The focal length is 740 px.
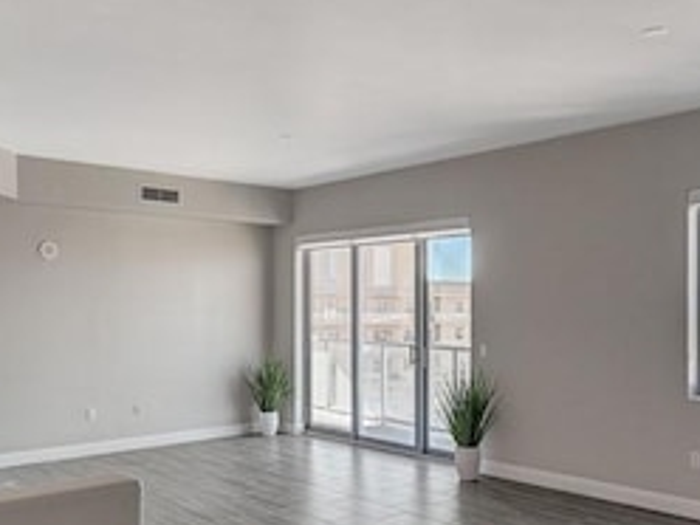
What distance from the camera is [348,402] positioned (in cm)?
793

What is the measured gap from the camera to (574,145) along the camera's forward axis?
18.8 ft

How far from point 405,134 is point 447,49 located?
1905mm

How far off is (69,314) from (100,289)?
39 cm

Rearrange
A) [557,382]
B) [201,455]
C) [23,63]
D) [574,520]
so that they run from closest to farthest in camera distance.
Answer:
[23,63] < [574,520] < [557,382] < [201,455]

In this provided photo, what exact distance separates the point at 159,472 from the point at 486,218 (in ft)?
11.7

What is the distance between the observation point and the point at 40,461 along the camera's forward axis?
658 cm

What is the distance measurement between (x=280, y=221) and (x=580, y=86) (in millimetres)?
4352

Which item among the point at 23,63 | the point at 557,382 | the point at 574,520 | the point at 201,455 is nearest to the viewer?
the point at 23,63

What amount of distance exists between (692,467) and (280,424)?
449cm

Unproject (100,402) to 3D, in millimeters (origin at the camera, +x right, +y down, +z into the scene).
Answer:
(-2434, 1375, 7044)

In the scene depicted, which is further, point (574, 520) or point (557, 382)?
point (557, 382)

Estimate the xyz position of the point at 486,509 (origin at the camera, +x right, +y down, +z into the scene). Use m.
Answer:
(0.96, 1.75, 5.11)

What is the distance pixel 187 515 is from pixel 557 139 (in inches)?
154

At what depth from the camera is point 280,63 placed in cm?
396

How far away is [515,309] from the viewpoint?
6082mm

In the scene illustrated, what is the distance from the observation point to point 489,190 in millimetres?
6324

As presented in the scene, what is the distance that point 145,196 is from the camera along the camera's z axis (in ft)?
23.0

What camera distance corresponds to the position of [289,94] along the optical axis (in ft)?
14.9

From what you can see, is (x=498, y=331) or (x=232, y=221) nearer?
(x=498, y=331)

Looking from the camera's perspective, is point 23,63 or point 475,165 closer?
point 23,63

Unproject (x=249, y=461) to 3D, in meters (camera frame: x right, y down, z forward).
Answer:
(-0.93, 1.85, 6.69)

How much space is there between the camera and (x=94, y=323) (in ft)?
23.2
